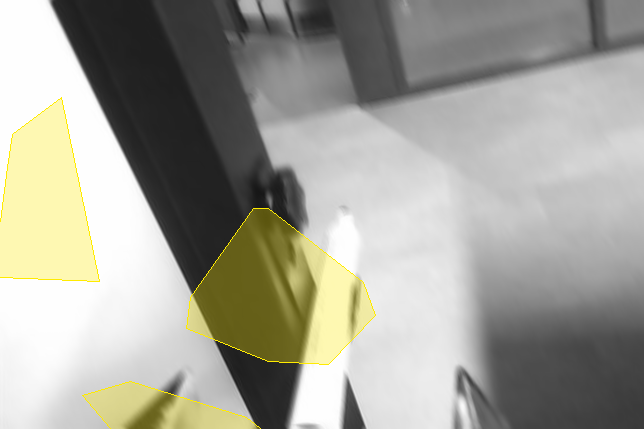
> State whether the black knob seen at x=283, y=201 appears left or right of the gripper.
The lateral correction needed for the black knob seen at x=283, y=201 is to the left.
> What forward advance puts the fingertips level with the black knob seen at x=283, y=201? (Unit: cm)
Along the gripper's pointing direction, the black knob seen at x=283, y=201 lies ahead of the fingertips by 8.2 cm.
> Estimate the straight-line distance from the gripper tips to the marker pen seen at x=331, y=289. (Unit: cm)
The marker pen seen at x=331, y=289 sits 10.9 cm from the gripper's fingertips.
